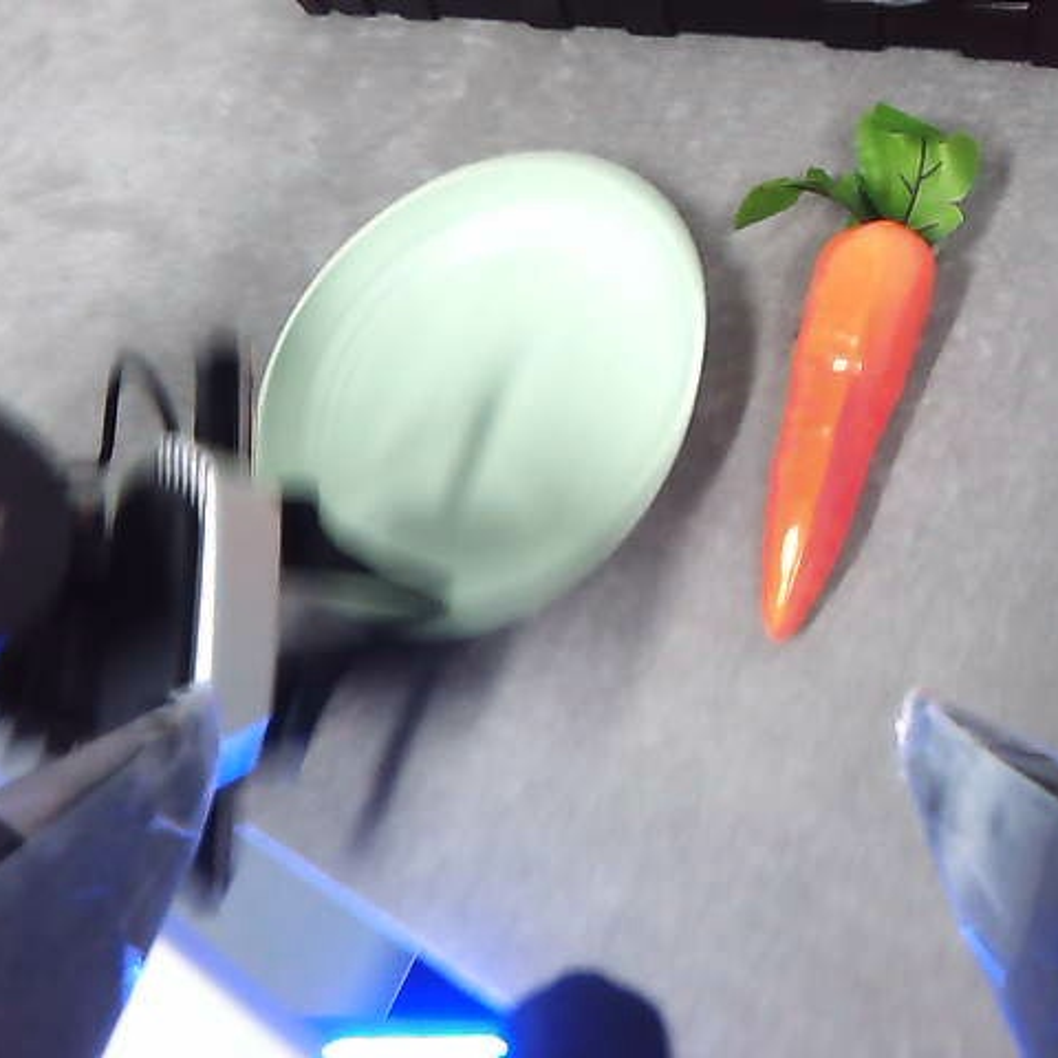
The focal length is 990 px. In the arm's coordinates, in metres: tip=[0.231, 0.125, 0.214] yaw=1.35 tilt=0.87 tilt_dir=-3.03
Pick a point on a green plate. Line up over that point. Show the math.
Green plate: at (505, 353)
Where the gripper would land: (801, 871)
Gap right in the image ≈ -0.101 m
Gap up in the image ≈ 0.207 m
Image right, in the arm's axes = (cos(yaw), sin(yaw)) = (cos(1.35), sin(1.35)) = (0.219, 0.976)
Image up, in the arm's axes = (-sin(yaw), cos(yaw)) = (-0.976, 0.219)
Move = gap right * image right + gap up * image up = -0.101 * (0.219, 0.976) + 0.207 * (-0.976, 0.219) = (-0.224, -0.053) m
Goal = tip + move = (0.231, 0.125) + (-0.224, -0.053) = (0.007, 0.072) m
Distance to move = sqrt((-0.224)^2 + (-0.053)^2) = 0.230 m
Lined up already (within 0.02 m)? 0.230 >= 0.02, so no
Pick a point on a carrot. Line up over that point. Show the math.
Carrot: at (838, 419)
Where the gripper would land: (801, 871)
Gap right in the image ≈ 0.030 m
Gap up in the image ≈ 0.135 m
Image right, in the arm's axes = (cos(yaw), sin(yaw)) = (cos(1.35), sin(1.35)) = (0.219, 0.976)
Image up, in the arm's axes = (-sin(yaw), cos(yaw)) = (-0.976, 0.219)
Move = gap right * image right + gap up * image up = 0.030 * (0.219, 0.976) + 0.135 * (-0.976, 0.219) = (-0.125, 0.059) m
Goal = tip + move = (0.231, 0.125) + (-0.125, 0.059) = (0.106, 0.184) m
Distance to move = sqrt((-0.125)^2 + 0.059^2) = 0.138 m
Lined up already (within 0.02 m)? 0.138 >= 0.02, so no
